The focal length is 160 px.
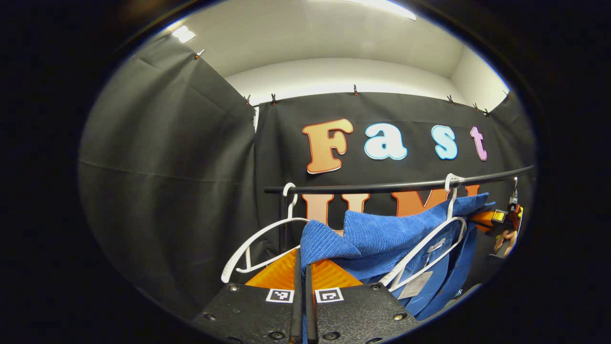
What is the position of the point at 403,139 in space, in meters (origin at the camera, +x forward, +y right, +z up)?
(0.684, 0.537, 0.214)

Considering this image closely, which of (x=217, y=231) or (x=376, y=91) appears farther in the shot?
(x=376, y=91)

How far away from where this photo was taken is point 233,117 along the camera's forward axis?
71.4 cm

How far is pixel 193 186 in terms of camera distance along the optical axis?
0.439 meters

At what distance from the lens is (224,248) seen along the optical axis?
0.516 m

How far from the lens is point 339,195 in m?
0.736

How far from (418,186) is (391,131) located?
649mm

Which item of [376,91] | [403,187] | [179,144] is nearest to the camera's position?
[403,187]

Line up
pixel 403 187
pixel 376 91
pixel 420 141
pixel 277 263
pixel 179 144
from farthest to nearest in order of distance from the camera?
pixel 376 91, pixel 420 141, pixel 179 144, pixel 403 187, pixel 277 263

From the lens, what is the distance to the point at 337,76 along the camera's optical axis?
93.8 cm

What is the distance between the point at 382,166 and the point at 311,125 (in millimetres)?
459

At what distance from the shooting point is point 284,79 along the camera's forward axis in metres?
1.046

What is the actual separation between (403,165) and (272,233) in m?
0.796

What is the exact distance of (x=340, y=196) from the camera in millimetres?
735

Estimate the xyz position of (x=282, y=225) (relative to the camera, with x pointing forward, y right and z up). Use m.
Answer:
(0.313, -0.048, -0.128)

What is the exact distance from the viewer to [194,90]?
0.420m

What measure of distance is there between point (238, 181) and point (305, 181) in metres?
0.335

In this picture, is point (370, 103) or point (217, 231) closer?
point (217, 231)

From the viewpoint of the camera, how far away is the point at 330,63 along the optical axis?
1.009m

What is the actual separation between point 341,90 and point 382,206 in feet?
2.876

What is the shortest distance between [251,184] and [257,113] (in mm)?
579

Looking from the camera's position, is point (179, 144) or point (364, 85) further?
point (364, 85)

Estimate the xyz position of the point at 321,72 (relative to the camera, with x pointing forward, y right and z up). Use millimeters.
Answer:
(988, 142, 941)
